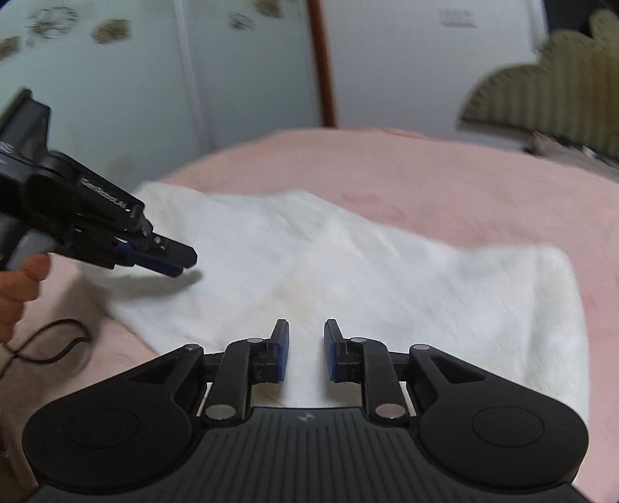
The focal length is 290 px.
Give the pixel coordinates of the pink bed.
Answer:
[445,182]

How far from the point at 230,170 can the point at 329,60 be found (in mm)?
1226

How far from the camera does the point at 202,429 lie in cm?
5.3

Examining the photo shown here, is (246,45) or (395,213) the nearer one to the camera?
(395,213)

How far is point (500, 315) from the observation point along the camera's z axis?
0.17m

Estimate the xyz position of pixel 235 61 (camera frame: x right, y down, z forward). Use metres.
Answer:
(-0.308, -0.803, 0.928)

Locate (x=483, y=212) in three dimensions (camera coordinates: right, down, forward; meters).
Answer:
(0.208, -0.060, 0.305)

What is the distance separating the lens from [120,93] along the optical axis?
61.7cm

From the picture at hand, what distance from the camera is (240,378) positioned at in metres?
0.07

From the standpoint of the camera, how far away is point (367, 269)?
22.6 cm

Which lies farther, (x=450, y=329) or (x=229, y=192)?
(x=229, y=192)

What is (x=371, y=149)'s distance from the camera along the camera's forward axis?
55.9cm

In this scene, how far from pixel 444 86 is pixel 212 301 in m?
1.40

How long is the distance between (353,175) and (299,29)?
1276mm

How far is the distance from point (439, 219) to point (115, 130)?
0.88 m

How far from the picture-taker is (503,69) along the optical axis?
0.84 metres

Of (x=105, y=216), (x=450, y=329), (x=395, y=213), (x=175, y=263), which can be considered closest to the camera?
(x=105, y=216)

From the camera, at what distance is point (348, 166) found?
1.606ft
